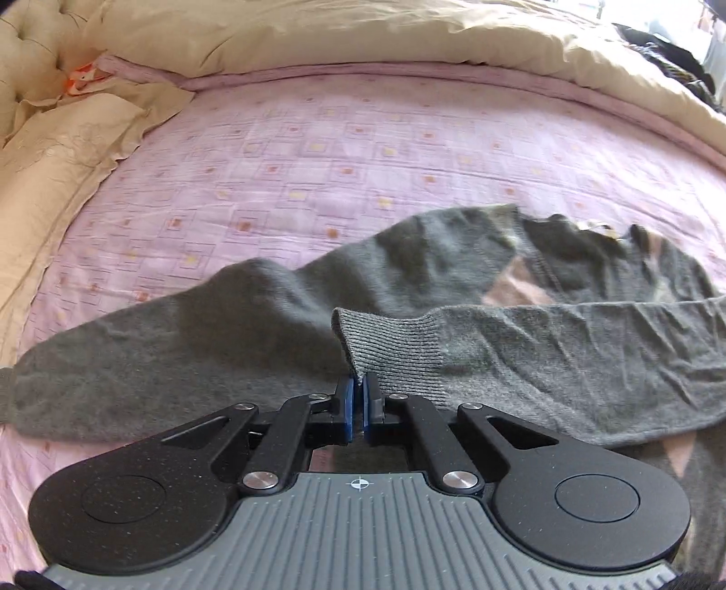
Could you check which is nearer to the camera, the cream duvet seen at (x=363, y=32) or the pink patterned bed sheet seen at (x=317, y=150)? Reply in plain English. The pink patterned bed sheet, by the look of it.
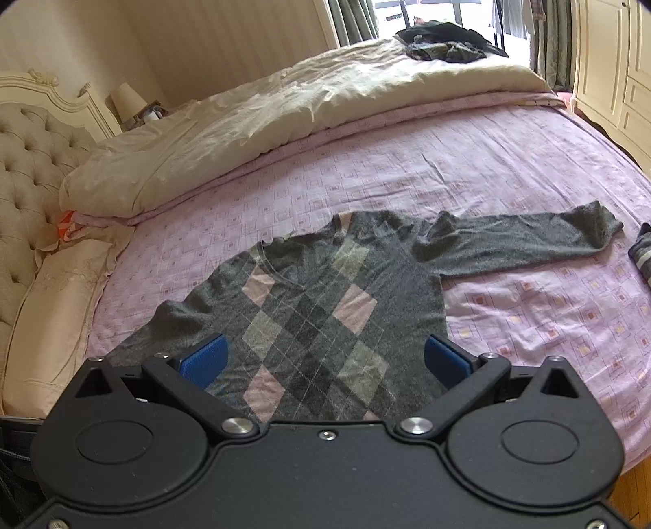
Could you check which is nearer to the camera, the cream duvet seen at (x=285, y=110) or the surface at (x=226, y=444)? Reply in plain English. The surface at (x=226, y=444), by the look of it.
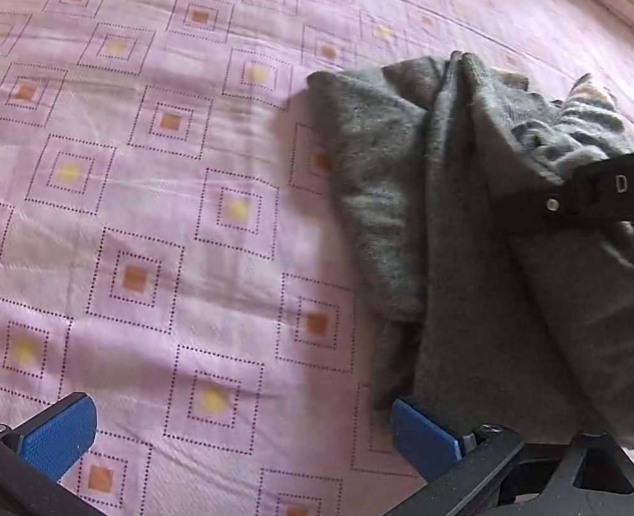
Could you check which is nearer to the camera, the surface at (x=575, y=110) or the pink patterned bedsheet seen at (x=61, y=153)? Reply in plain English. The pink patterned bedsheet seen at (x=61, y=153), by the look of it.
